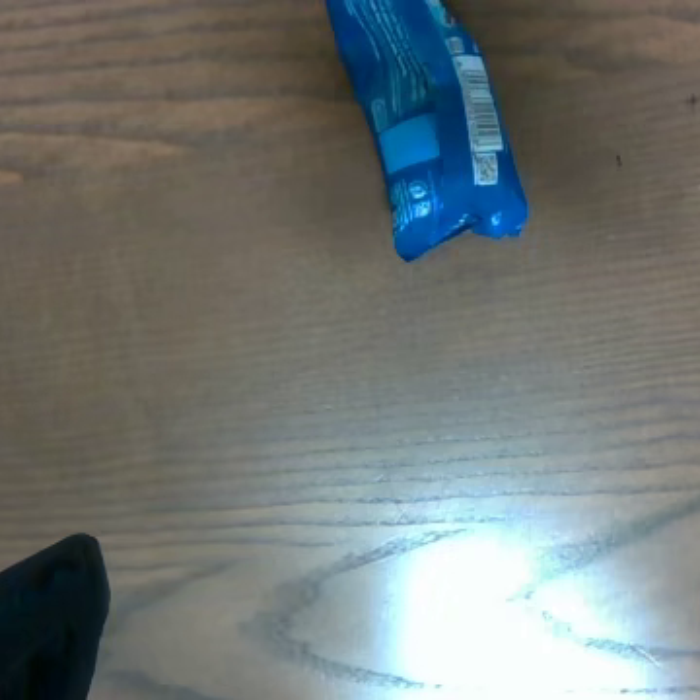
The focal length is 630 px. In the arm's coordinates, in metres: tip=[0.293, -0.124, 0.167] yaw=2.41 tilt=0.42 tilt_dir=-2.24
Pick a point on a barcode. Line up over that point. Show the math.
Barcode: at (471, 74)
Going straight down, the gripper lands at: (411, 415)
Offset right in the image ≈ 0.021 m
Offset up in the image ≈ 0.131 m
Image right, in the arm's axes = (cos(yaw), sin(yaw)) = (cos(2.41), sin(2.41)) = (-0.744, 0.668)
Image up, in the arm's axes = (-sin(yaw), cos(yaw)) = (-0.668, -0.744)
Move = offset right * image right + offset up * image up = 0.021 * (-0.744, 0.668) + 0.131 * (-0.668, -0.744) = (-0.103, -0.083) m
New position = tip + move = (0.293, -0.124) + (-0.103, -0.083) = (0.190, -0.207) m
Length of the move = sqrt((-0.103)^2 + (-0.083)^2) = 0.132 m
Lined up to begin with (within 0.02 m)? 0.132 >= 0.02, so no
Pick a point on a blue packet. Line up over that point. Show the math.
Blue packet: at (411, 59)
Going straight down, the gripper lands at: (411, 415)
Offset right in the image ≈ -0.001 m
Offset up in the image ≈ 0.137 m
Image right, in the arm's axes = (cos(yaw), sin(yaw)) = (cos(2.41), sin(2.41)) = (-0.744, 0.668)
Image up, in the arm's axes = (-sin(yaw), cos(yaw)) = (-0.668, -0.744)
Move = offset right * image right + offset up * image up = -0.001 * (-0.744, 0.668) + 0.137 * (-0.668, -0.744) = (-0.091, -0.103) m
New position = tip + move = (0.293, -0.124) + (-0.091, -0.103) = (0.202, -0.227) m
Length of the move = sqrt((-0.091)^2 + (-0.103)^2) = 0.137 m
Lined up to begin with (within 0.02 m)? 0.137 >= 0.02, so no
